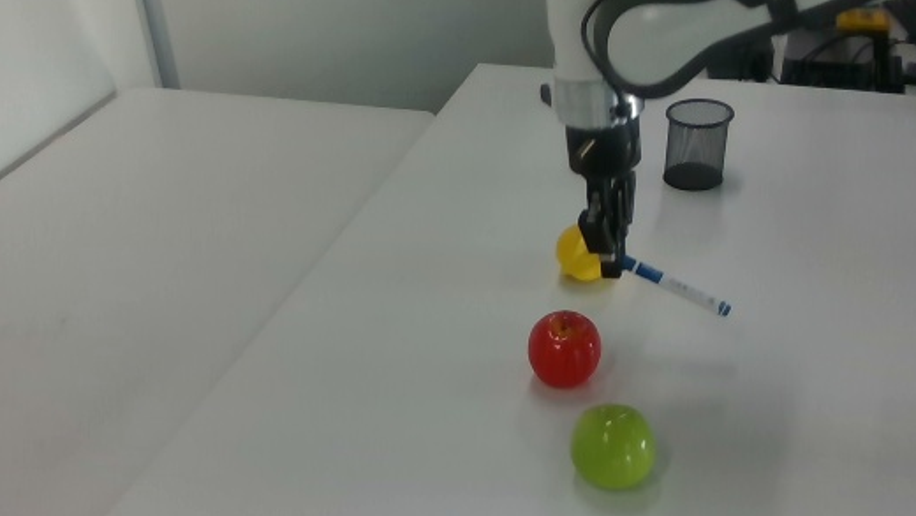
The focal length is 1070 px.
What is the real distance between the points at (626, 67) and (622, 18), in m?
0.041
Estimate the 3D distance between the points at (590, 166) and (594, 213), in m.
0.048
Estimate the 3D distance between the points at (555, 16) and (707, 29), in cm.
18.2
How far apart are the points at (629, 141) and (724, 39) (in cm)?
19.9
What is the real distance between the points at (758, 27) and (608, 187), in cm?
25.7
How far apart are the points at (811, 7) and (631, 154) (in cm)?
26.0
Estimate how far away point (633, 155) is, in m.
1.087
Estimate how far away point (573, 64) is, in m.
1.036
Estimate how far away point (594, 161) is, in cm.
108.3
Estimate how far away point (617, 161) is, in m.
1.080
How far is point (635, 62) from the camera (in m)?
0.913
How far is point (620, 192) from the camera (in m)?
1.110
